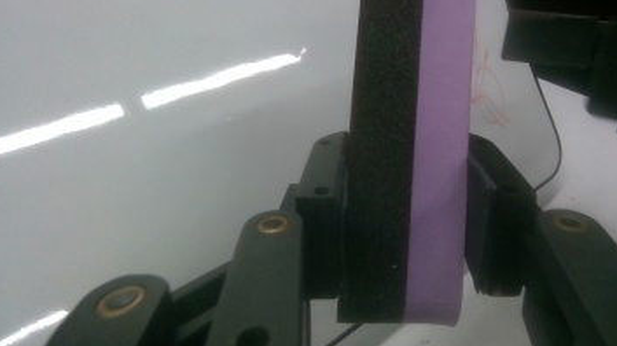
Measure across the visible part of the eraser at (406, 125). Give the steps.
Real size: about 2.5 cm
Endpoints: (349, 123), (466, 129)
Size in pixels = sqrt((466 - 349)^2 + (129 - 123)^2) = 117 px
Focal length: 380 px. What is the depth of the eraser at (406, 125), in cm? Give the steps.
Distance from the camera = focal length * real size / size in pixels = 380 * 2.5 / 117 = 8.1 cm
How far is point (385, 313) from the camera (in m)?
0.080
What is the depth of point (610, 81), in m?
0.162
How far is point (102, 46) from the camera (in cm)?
16.2
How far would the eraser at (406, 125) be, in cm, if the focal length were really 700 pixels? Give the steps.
Distance from the camera = focal length * real size / size in pixels = 700 * 2.5 / 117 = 15.0 cm
